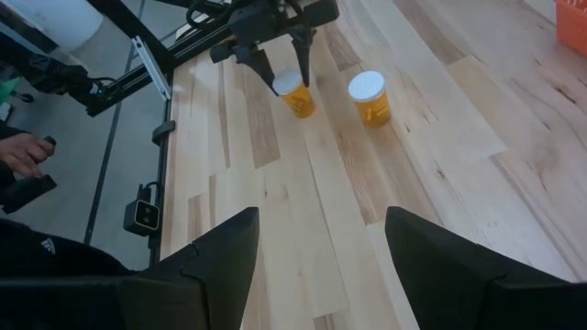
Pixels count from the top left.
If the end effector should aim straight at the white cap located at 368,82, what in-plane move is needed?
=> 8.0 cm to the right, then 2.4 cm up
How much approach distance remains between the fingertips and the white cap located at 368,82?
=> 28.4 cm
